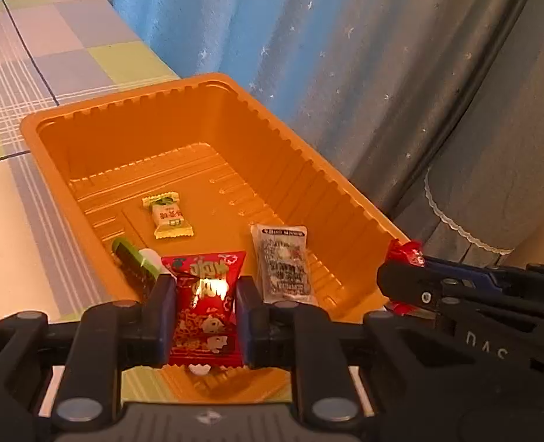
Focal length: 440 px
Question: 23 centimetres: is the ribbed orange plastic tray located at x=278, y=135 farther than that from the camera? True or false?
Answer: true

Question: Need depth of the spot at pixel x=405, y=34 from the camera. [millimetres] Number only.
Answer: 949

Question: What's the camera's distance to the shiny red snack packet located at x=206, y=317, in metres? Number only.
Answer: 0.143

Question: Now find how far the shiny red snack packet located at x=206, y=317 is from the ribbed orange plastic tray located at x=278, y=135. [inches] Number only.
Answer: 10.7

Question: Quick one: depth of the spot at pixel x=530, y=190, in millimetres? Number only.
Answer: 1019

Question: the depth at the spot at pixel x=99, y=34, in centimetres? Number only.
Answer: 53.8

